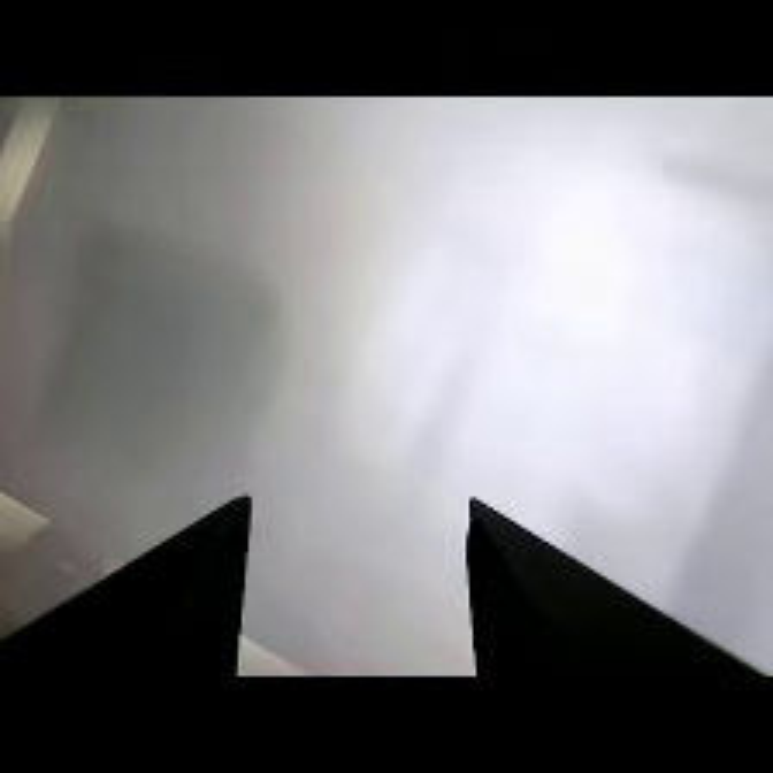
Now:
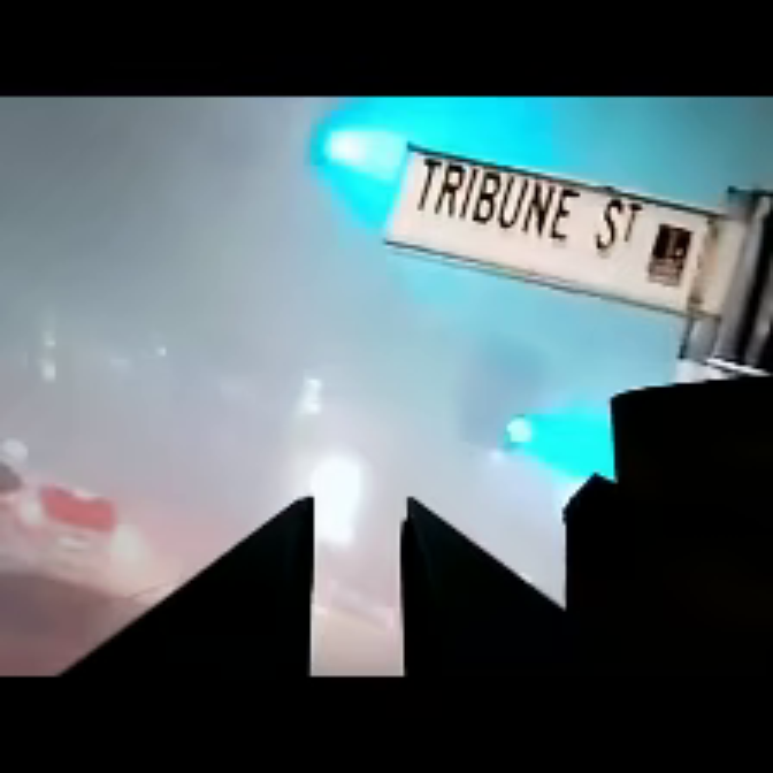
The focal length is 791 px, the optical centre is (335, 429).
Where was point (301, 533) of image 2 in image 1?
on the gripper
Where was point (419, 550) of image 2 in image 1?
on the gripper
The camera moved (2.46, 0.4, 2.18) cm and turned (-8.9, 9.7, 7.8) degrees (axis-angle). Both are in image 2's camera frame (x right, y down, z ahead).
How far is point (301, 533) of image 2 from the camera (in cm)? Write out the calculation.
Match in image 1: it moves with the camera, so can't triangulate
Estimated depth ≈ 14.7 cm
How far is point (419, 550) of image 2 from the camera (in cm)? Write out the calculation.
Match in image 1: it moves with the camera, so can't triangulate
Estimated depth ≈ 13.8 cm
